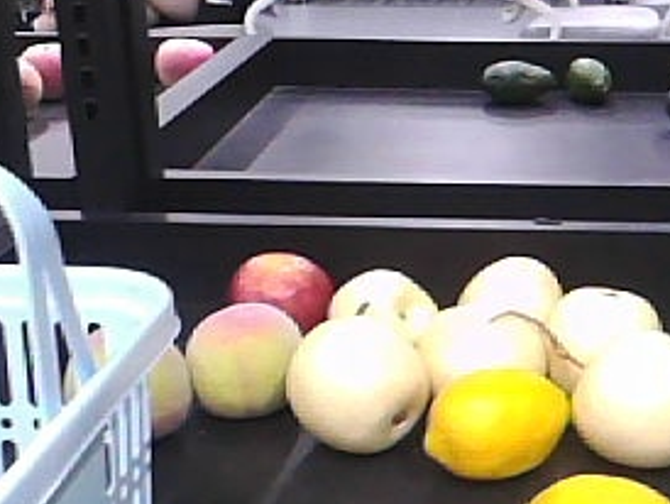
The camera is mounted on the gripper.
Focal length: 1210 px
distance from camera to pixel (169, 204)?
42.2 inches
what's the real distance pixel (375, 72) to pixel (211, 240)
32.1 inches
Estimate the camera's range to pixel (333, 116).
62.1 inches
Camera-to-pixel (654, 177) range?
50.2 inches
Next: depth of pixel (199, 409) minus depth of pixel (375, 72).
-36.6 inches
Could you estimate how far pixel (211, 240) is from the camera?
38.1 inches
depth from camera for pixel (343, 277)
37.8 inches
